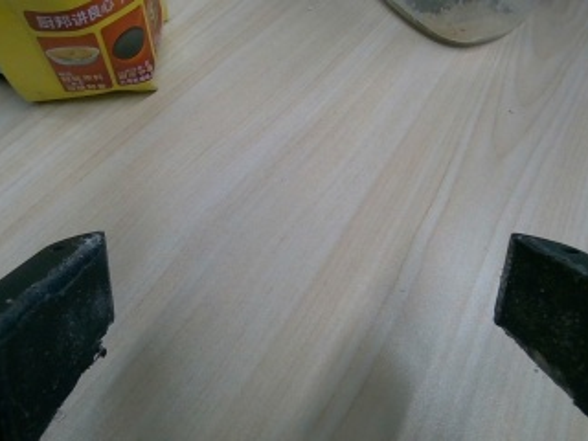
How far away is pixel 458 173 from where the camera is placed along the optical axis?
16.0cm

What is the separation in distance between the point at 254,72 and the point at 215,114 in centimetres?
3.0

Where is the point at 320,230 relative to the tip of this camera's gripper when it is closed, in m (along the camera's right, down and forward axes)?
(0.007, -0.004, 0.023)

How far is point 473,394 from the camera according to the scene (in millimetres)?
118

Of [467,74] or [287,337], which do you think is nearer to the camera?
[287,337]

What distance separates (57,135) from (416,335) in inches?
5.46

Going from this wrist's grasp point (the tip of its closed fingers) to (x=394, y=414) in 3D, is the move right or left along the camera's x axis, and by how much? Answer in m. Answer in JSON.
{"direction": "right", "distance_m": 0.025}

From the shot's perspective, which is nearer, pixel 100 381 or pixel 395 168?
pixel 100 381

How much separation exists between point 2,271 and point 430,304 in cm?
13.1

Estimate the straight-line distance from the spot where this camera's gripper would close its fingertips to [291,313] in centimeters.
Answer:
2.2

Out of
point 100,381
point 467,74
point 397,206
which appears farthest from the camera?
point 467,74

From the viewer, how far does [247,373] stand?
0.360 feet

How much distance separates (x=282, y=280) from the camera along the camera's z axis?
0.411ft

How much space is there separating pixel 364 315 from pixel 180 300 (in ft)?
0.184

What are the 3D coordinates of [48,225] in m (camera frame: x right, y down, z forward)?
(-0.077, 0.001, 0.120)

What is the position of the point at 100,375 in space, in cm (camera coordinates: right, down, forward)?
(-5.2, 4.1, 10.2)

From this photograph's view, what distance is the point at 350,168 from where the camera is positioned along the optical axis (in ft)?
0.500

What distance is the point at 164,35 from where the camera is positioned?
17.2cm

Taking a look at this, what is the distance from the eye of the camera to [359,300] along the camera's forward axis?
12.6 centimetres

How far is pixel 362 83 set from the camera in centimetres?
17.8

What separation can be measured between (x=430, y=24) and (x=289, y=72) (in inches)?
3.45

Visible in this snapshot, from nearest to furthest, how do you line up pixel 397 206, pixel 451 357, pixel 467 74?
pixel 451 357 → pixel 397 206 → pixel 467 74

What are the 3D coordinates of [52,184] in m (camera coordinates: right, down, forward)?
(-0.080, -0.012, 0.127)

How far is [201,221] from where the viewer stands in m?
0.130

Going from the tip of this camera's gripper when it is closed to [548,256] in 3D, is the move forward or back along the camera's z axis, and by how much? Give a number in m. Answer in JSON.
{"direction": "back", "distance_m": 0.036}

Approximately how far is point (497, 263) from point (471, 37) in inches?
5.07
